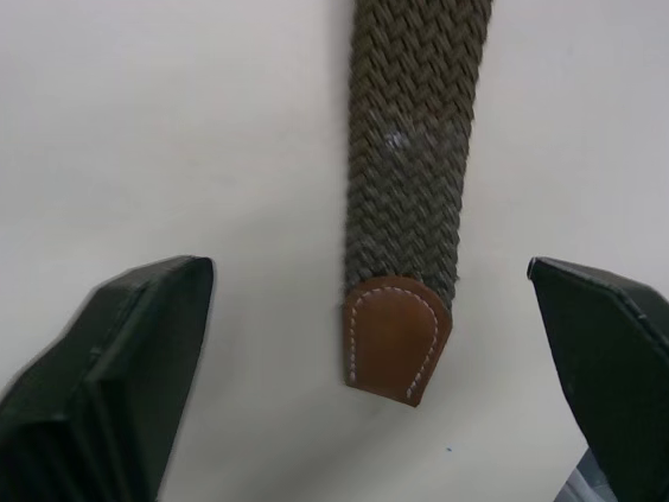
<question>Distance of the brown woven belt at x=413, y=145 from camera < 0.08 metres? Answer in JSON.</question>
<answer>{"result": false}</answer>
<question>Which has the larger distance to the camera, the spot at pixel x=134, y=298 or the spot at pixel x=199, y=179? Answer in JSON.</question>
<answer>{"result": "spot at pixel x=199, y=179"}</answer>
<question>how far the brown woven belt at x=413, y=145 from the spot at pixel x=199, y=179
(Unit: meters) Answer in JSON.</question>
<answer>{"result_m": 0.052}</answer>
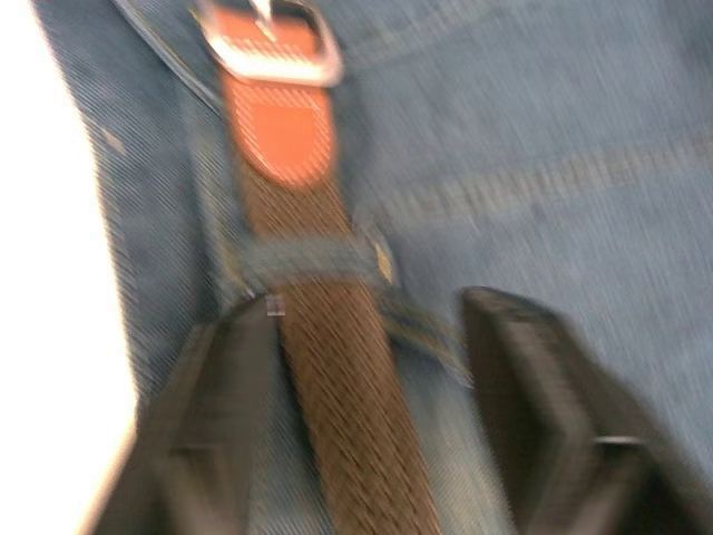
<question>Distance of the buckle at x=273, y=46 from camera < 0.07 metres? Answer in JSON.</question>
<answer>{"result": false}</answer>
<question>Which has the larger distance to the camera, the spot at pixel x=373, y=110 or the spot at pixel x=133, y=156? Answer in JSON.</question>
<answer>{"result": "spot at pixel x=373, y=110"}</answer>
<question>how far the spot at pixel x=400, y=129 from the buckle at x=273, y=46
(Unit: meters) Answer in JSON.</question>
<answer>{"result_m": 0.044}</answer>
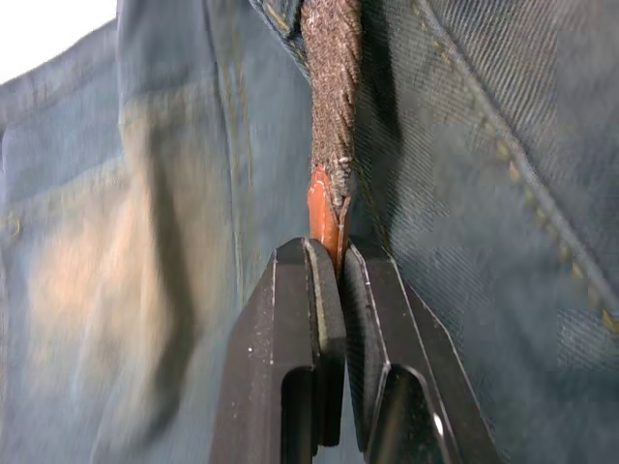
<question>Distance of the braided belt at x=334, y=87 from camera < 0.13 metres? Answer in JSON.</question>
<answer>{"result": true}</answer>
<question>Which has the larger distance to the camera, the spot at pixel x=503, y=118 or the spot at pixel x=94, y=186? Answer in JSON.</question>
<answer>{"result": "spot at pixel x=94, y=186"}</answer>
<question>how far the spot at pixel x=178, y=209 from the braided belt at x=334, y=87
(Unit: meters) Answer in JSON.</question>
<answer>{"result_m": 0.079}</answer>
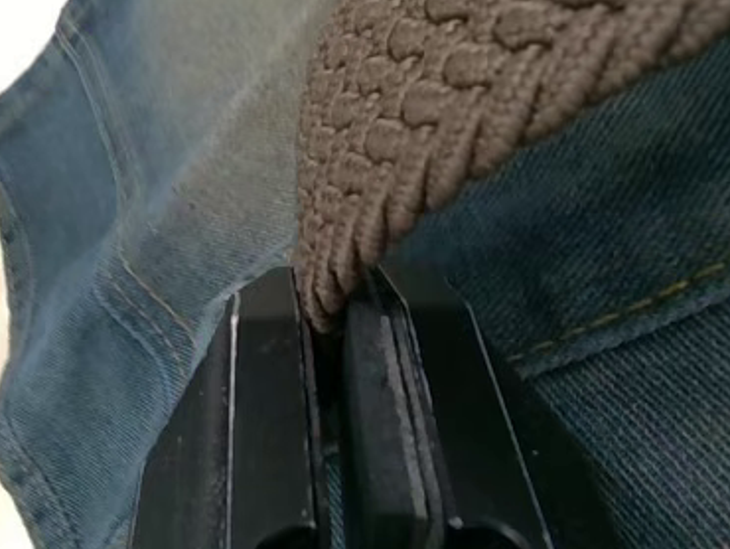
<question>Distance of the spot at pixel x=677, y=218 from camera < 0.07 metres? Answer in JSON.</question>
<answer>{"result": false}</answer>
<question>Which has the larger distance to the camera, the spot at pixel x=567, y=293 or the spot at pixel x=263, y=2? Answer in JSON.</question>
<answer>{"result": "spot at pixel x=263, y=2"}</answer>
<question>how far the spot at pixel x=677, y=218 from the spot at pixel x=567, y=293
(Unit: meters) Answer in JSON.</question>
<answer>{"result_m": 0.016}</answer>
